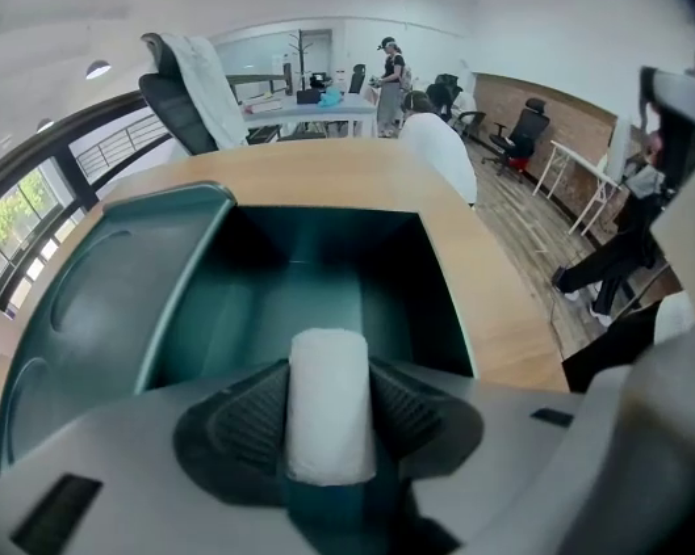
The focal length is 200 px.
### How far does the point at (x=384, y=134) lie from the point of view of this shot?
2.719 meters

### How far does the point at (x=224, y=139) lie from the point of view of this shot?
0.482 meters

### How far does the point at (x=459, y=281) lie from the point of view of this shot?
0.167 meters

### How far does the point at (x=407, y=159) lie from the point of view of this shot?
0.314 meters

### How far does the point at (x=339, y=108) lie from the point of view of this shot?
0.794 meters

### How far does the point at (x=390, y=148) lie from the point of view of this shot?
0.342 meters

